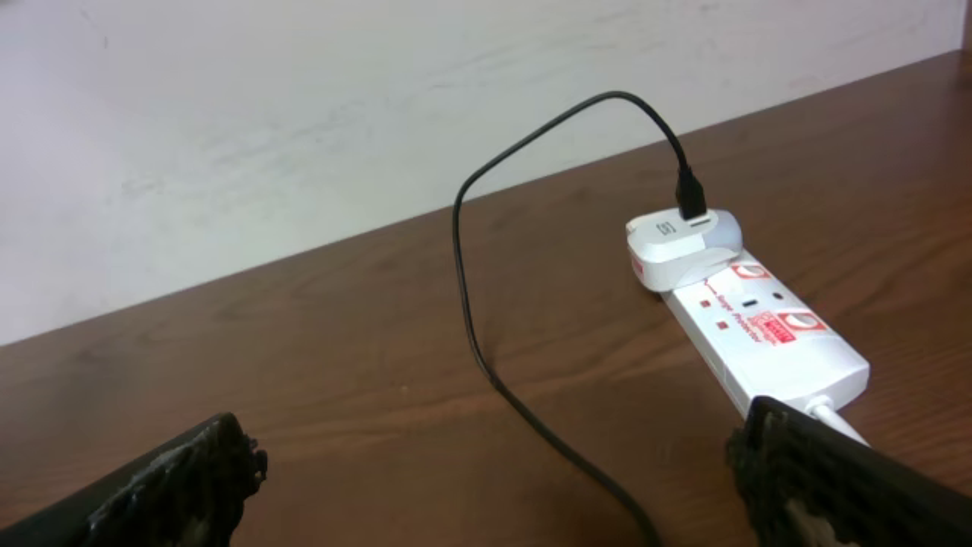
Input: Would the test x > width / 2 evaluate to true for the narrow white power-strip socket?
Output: yes
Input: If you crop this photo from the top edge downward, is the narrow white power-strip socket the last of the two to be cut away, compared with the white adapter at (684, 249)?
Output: yes
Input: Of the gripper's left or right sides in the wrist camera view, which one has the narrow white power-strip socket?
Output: right
